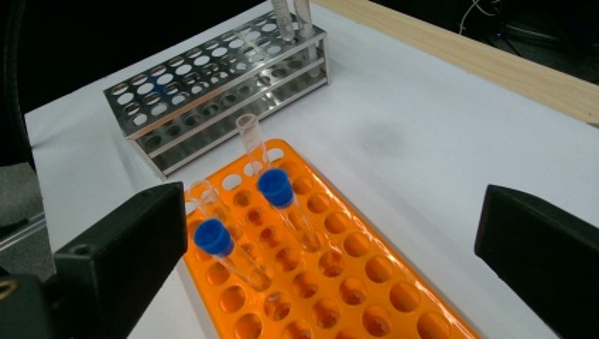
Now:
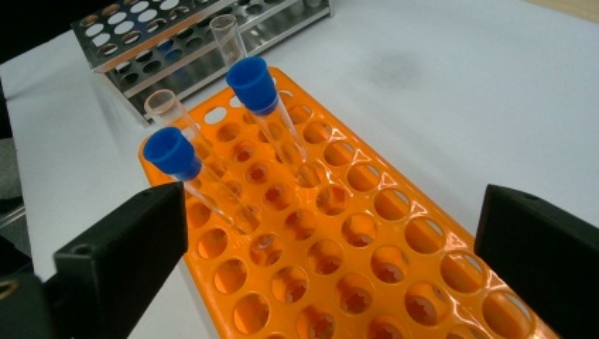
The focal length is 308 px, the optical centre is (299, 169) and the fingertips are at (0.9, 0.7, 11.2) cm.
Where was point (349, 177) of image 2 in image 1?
[346, 242]
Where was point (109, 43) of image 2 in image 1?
[139, 112]
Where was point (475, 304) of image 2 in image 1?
out of view
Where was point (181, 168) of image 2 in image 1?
[220, 250]
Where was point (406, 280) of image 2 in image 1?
[389, 334]
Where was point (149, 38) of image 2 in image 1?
[174, 110]
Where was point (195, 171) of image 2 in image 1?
[228, 251]
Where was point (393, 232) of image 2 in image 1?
[380, 293]
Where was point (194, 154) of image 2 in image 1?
[230, 238]
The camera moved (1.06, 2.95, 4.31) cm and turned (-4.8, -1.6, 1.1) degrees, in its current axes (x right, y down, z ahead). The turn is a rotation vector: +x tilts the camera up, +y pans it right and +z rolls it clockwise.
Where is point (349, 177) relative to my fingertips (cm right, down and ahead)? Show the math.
Match in image 1: (346, 242)
Lens distortion: small
With the camera's turn undone = (346, 242) rotated by (4.8, 1.6, -1.1) degrees = (355, 215)
Disparity in y = 215 − 177 = 38 px
Pixels from centre = 215 − 169 = 46 px
Depth = (focal length × move down − pixels from centre × move ahead) / disparity = (308 × 2.95 − 46 × 4.31) / 38 = (908.6 − 198.26) / 38 = 710.34 / 38 = 18.7 cm
Right of the camera = (x − centre x) × depth / focal length = (349 − 299) × 18.7 / 308 = 3.0 cm
Down from the camera = (y − centre y) × depth / focal length = (177 − 169) × 18.7 / 308 = 0.5 cm
Offset = (right, down, depth) − fingertips = (3.0, 0.5, 18.7) − (0.9, 0.7, 11.2) = (2.1, -0.2, 7.5) cm
If I closed now, would that point be between the fingertips? no
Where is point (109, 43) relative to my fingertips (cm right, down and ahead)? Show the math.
Match in image 1: (139, 112)
Lens distortion: small
With the camera's turn undone = (139, 112) rotated by (4.8, 1.6, -1.1) degrees = (146, 89)
Disparity in y = 89 − 43 = 46 px
Pixels from centre = 89 − 169 = -80 px
Depth = (focal length × move down − pixels from centre × move ahead) / disparity = (308 × 2.95 − (-80) × 4.31) / 46 = (908.6 − (-344.8)) / 46 = 1253.4 / 46 = 27.2 cm
Right of the camera ≈ -16.9 cm
Down from the camera ≈ -11.3 cm
Offset = (right, down, depth) − fingertips = (-16.9, -11.3, 27.2) − (0.9, 0.7, 11.2) = (-17.8, -12.0, 16.0) cm
If I closed now, would that point be between the fingertips? no
